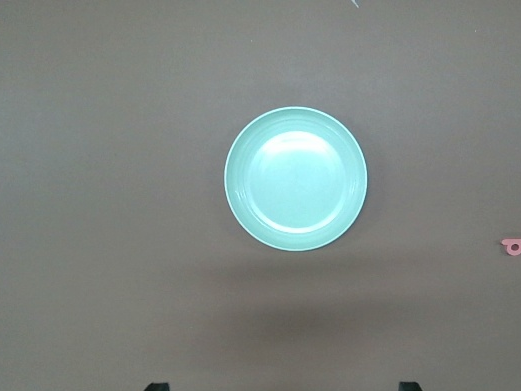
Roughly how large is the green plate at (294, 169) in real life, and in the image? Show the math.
Real size: about 19.6 cm
Edge pixels: (296, 107), (296, 250)
Size in the image = 250 - 107 = 143 px
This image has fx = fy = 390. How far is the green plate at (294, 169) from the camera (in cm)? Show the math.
Depth = focal length * real size / size in the image = 390 * 19.6 / 143 = 53.5 cm
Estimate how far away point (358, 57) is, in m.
0.526
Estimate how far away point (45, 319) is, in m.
0.603
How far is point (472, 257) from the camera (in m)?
0.576
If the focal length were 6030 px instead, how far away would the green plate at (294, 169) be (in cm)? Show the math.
Depth = focal length * real size / size in the image = 6030 * 19.6 / 143 = 826.5 cm
